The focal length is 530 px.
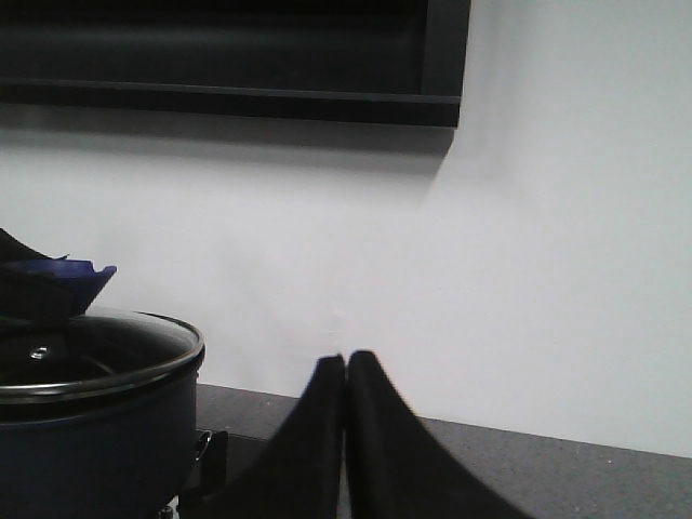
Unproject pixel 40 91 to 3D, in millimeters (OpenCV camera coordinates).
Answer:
(-311, -158, 536)

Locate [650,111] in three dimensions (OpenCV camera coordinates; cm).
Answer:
(28.5, -13.0, 50.7)

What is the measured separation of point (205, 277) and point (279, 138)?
0.600ft

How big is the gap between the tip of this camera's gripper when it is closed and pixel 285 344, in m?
0.512

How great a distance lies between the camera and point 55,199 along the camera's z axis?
2.089 feet

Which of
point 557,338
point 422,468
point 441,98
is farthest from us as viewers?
point 557,338

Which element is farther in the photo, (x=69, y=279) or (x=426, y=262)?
(x=426, y=262)

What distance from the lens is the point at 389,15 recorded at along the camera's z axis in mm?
502

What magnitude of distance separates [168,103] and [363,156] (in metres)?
0.203

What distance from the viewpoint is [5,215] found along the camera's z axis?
652mm

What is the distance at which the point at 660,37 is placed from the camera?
1.614 feet

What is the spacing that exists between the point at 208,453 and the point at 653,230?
0.458m

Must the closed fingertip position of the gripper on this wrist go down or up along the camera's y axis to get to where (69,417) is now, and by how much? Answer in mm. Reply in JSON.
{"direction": "down", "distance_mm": 50}

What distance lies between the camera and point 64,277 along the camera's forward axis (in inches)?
12.24

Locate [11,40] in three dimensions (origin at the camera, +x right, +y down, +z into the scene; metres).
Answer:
(-0.357, -0.219, 0.560)

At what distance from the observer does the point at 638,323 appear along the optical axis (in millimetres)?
543

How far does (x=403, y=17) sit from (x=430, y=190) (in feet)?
0.557

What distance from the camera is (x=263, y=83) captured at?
1.717 feet

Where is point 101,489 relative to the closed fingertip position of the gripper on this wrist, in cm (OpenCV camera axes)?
(-12.9, 9.2, 15.7)

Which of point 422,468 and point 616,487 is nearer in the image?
point 422,468

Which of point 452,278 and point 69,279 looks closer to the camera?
point 69,279

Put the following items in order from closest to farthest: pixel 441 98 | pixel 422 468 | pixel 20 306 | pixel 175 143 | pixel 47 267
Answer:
pixel 422 468 → pixel 20 306 → pixel 47 267 → pixel 441 98 → pixel 175 143

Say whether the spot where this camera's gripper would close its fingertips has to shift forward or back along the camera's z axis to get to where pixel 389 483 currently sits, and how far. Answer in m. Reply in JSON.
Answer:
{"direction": "back", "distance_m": 0.050}

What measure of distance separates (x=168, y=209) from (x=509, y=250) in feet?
1.262

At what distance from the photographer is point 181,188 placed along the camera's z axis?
0.607 meters

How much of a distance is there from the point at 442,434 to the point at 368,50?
1.266 feet

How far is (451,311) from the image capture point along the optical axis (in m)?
0.576
